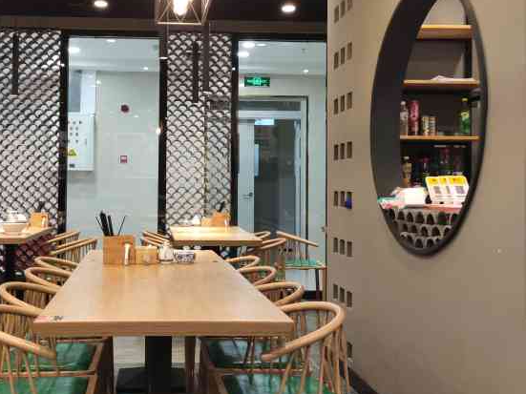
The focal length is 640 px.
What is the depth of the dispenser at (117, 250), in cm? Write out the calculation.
Edges: (102, 250), (136, 250)
Physical size ≈ 19.2 cm
Apparent size = 136 − 102 = 34 px
Distance = focal length × physical size ÷ apparent size = 640 × 19.2 ÷ 34 = 361.4 cm
